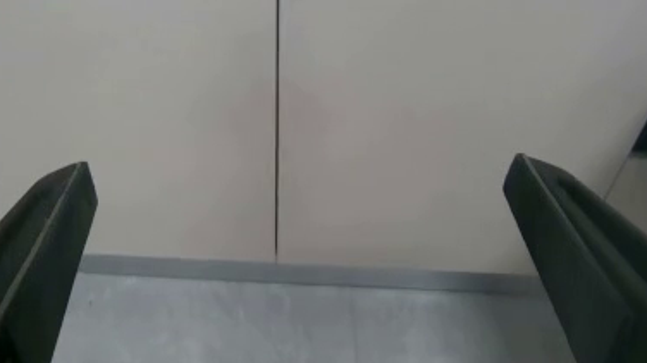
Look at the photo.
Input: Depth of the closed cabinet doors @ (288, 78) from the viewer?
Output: 609 millimetres or so.
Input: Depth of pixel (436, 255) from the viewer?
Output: 824 millimetres or so.
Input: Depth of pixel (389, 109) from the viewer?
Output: 640 millimetres or so.
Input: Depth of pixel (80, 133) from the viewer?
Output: 654 millimetres or so.
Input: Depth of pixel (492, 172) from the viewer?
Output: 708 millimetres or so.
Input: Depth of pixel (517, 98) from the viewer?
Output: 632 millimetres or so.
